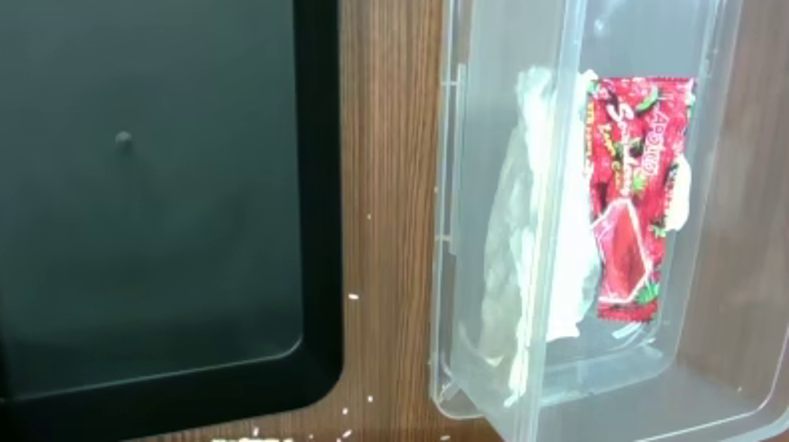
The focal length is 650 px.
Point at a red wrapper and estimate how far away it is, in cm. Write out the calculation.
Pixel: (638, 104)
Opposite edges: (639, 78), (639, 321)
Size in pixels = 321 - 78 = 243 px
True size ≈ 12.9 cm
Distance from the camera = focal length · true size / size in pixels = 650 · 12.9 / 243 = 34.5 cm
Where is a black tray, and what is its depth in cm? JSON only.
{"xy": [92, 92], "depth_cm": 28.7}
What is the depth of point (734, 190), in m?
0.397
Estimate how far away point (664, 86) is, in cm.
33.5
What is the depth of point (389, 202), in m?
0.352
